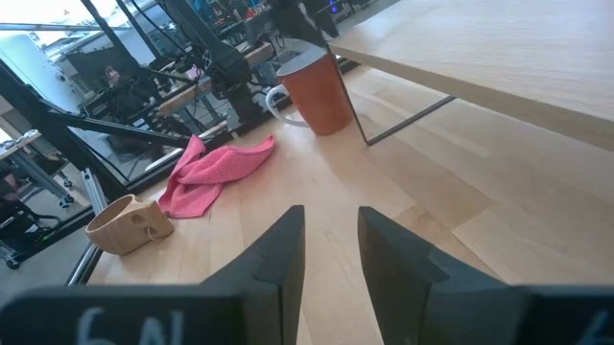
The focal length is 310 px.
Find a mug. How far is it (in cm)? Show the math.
Location: (308, 75)
Edges: (286, 62), (334, 131)
Apparent size = √((334 − 286)² + (131 − 62)²) = 84 px
Real size ≈ 13.5 cm
Distance from the camera = focal length × real size / apparent size = 310 × 13.5 / 84 = 49.8 cm
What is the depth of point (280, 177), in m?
0.483
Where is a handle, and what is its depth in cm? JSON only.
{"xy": [286, 120], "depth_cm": 60.7}
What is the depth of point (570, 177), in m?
0.253
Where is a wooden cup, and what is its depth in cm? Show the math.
Location: (130, 223)
Edges: (92, 242), (159, 209)
Apparent size = √((159 − 92)² + (242 − 209)²) = 75 px
Real size ≈ 12.1 cm
Distance from the camera = focal length × real size / apparent size = 310 × 12.1 / 75 = 50.0 cm
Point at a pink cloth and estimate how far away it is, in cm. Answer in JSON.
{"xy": [199, 177], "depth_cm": 54.0}
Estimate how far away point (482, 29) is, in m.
0.195
